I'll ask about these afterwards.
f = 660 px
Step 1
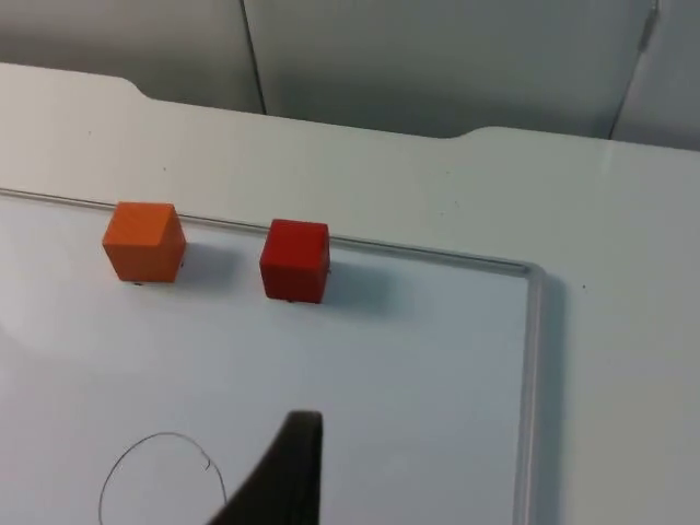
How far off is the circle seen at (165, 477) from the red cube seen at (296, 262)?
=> About 7.4 inches.
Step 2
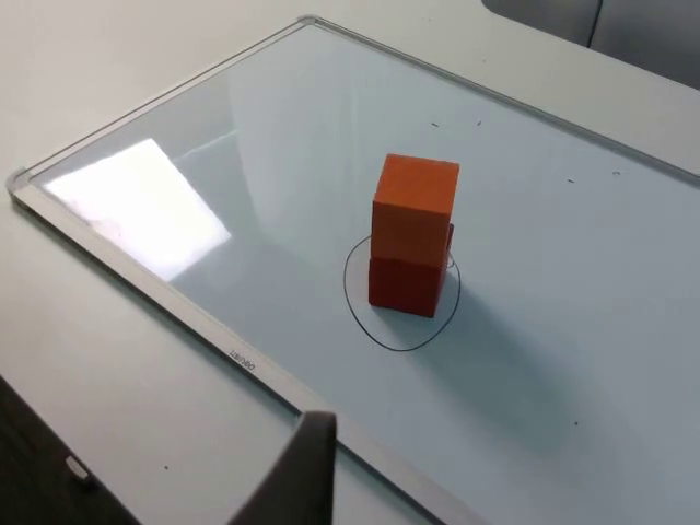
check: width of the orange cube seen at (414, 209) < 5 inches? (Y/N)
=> Y.
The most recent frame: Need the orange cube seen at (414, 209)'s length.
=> About 2.7 inches.
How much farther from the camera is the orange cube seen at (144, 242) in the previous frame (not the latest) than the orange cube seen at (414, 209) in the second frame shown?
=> 5.8 inches.
